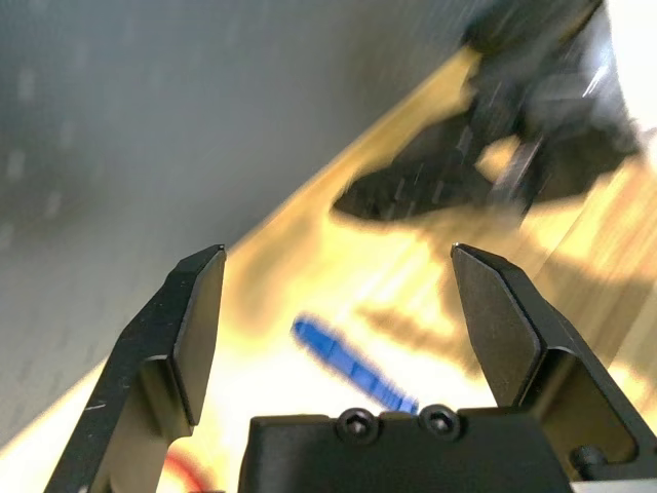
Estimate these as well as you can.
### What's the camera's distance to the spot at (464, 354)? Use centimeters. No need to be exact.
about 23 cm

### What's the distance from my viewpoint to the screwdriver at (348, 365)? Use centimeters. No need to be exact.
about 24 cm

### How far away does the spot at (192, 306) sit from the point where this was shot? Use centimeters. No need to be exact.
about 9 cm

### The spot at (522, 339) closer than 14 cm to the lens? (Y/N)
Y

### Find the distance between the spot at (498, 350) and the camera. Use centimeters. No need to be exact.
about 10 cm

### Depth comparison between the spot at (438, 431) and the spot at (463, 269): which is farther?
the spot at (463, 269)

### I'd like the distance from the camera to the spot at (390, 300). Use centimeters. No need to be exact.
about 26 cm

